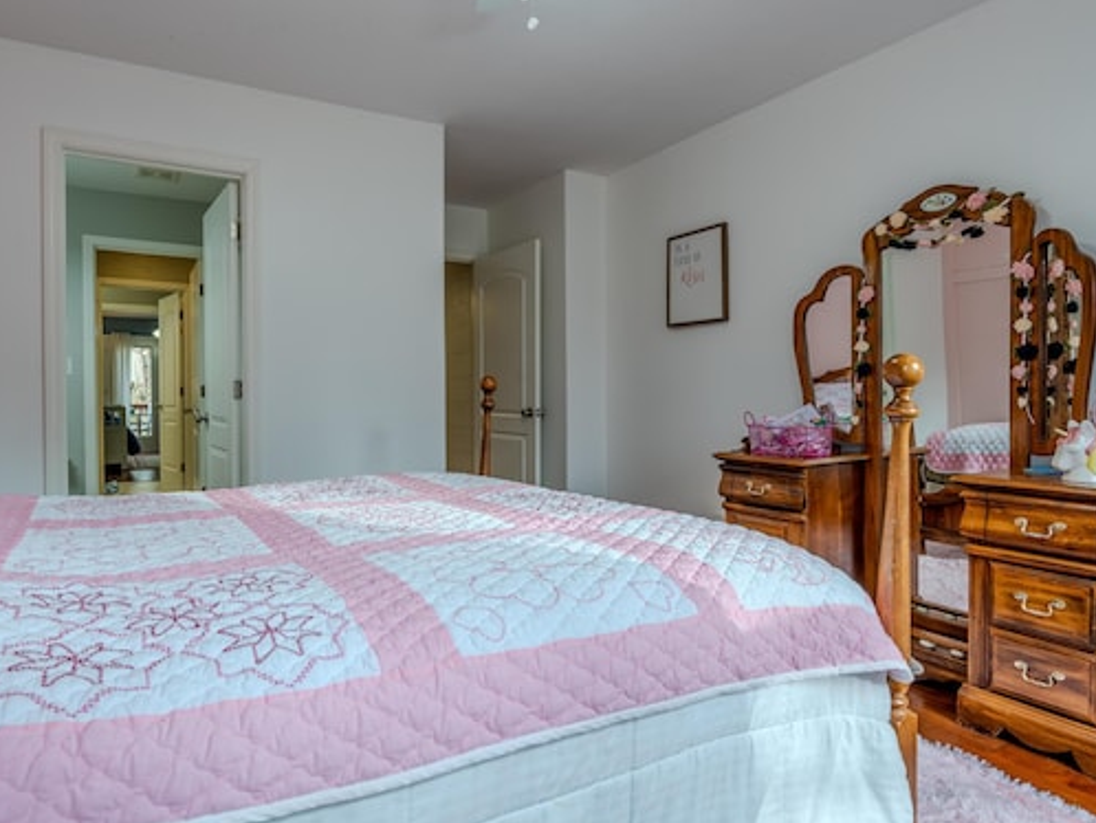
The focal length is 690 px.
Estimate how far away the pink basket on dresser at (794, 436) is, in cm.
272.1
